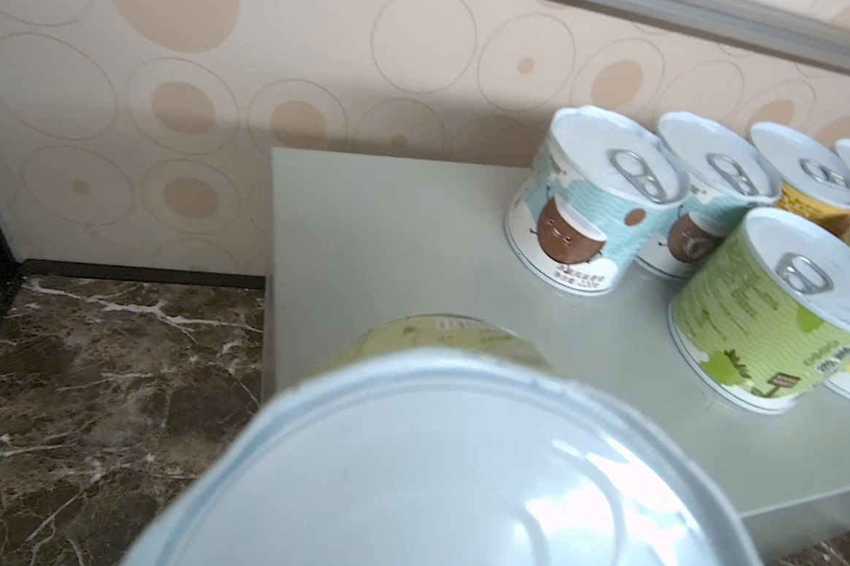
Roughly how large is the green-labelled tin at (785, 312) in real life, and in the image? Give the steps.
True span ~ 9.4 cm
Edge pixels: (717, 390), (846, 245)
Span in the image = sqrt((846 - 717)**2 + (390 - 245)**2) = 194 px
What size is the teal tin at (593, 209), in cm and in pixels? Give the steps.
True span ~ 9.7 cm
Edge pixels: (555, 287), (636, 122)
Span in the image = sqrt((636 - 555)**2 + (287 - 122)**2) = 184 px
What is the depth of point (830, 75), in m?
0.58
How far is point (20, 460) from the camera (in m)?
0.44
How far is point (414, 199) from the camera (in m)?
0.28
